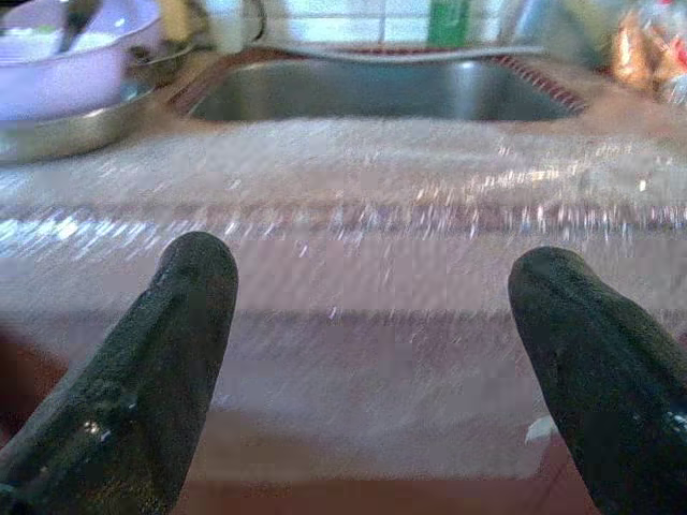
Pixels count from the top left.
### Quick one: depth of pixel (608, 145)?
32.3 cm

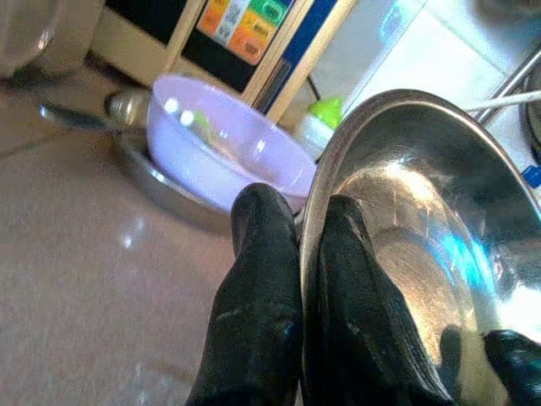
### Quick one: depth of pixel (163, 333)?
16.0 cm

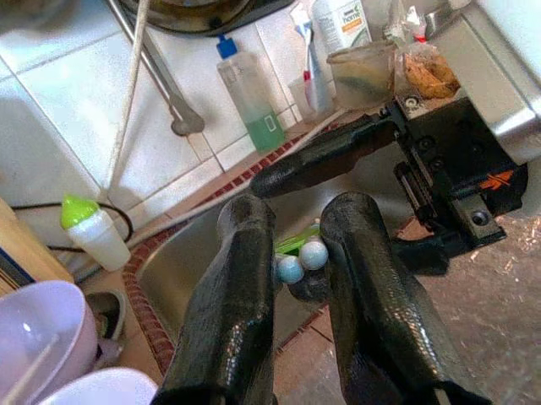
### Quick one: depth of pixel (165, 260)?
49.8 cm

